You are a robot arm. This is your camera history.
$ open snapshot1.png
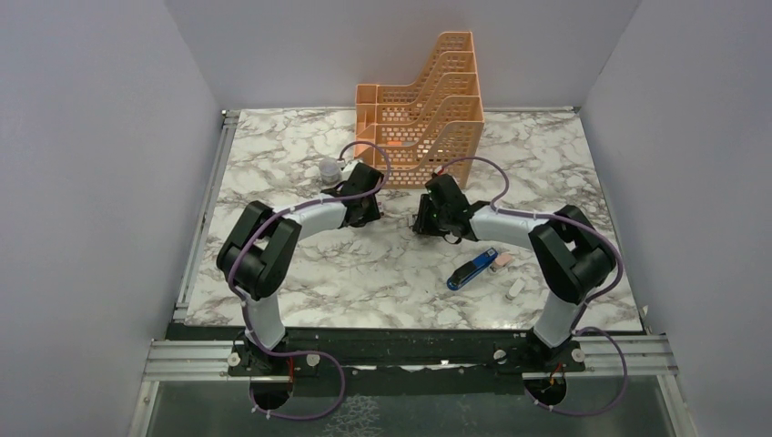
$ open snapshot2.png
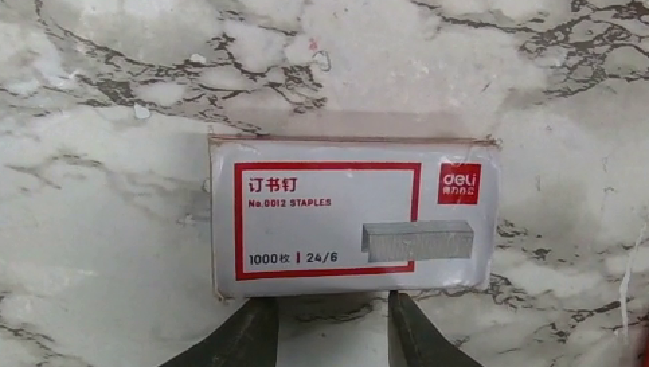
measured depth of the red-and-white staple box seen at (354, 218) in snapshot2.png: 0.135 metres
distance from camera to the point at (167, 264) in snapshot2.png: 0.145 metres
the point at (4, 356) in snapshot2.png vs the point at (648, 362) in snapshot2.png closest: the point at (4, 356) in snapshot2.png
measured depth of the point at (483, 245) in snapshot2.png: 0.141 metres
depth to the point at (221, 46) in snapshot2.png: 0.138 metres
